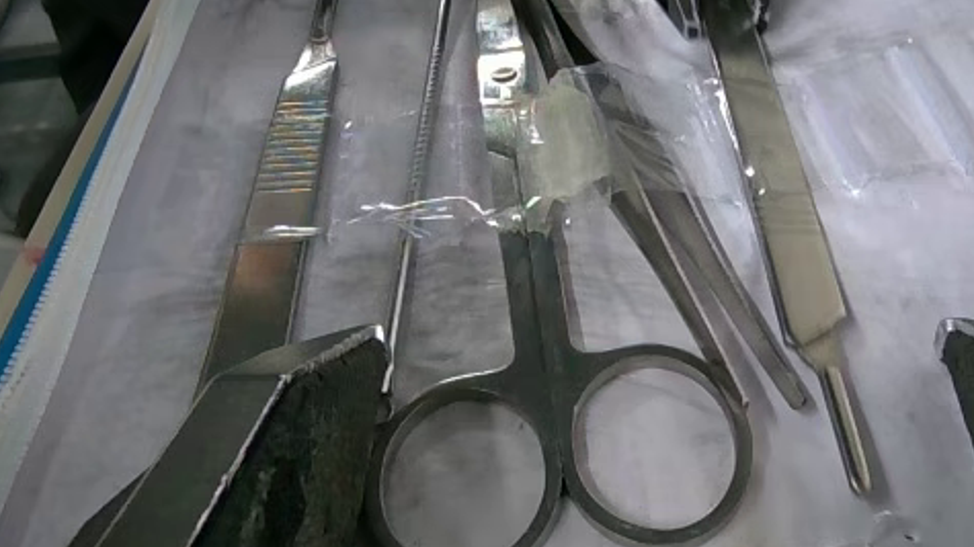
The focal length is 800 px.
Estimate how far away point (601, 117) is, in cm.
13.5
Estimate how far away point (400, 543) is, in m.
0.09
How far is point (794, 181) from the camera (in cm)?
12.6
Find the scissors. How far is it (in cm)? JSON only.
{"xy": [552, 377], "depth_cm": 10.4}
